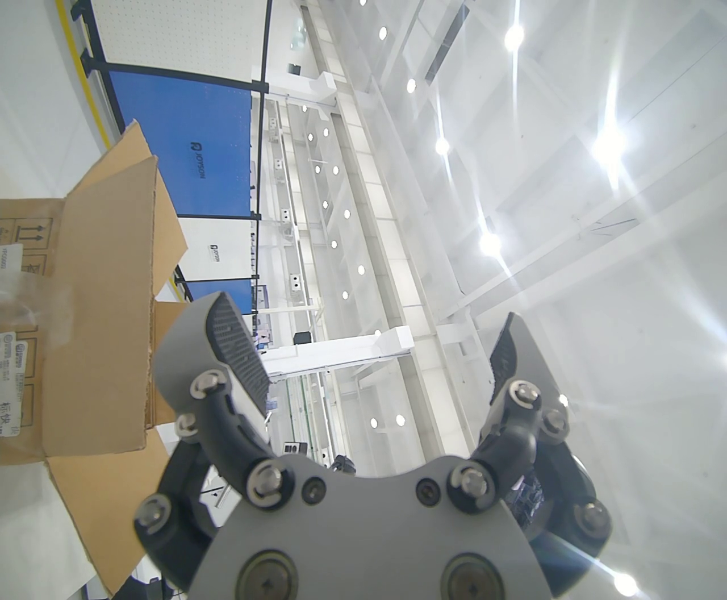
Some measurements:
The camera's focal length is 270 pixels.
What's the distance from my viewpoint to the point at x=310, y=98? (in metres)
The point at x=310, y=98 sits about 6.37m away.
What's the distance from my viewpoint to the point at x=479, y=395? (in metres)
The point at x=479, y=395 sits about 4.68m away.
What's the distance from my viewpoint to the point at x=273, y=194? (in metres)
The point at x=273, y=194 sits about 7.50m away.
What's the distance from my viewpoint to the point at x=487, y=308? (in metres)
The point at x=487, y=308 sits about 4.51m away.
